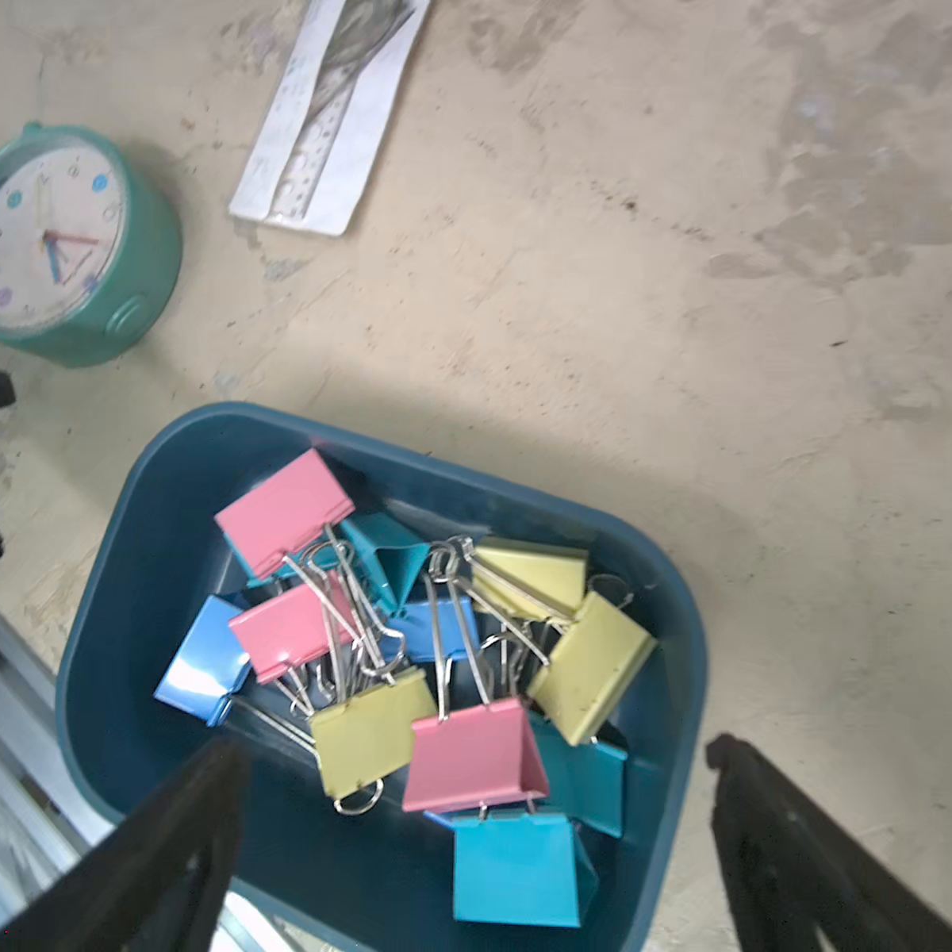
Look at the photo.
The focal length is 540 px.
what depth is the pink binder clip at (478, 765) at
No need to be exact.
0.20 meters or so.
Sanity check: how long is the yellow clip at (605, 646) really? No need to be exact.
About 0.05 meters.
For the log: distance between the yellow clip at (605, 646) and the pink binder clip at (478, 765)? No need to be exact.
Somewhere around 0.07 meters.
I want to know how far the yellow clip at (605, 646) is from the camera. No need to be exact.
0.22 meters.
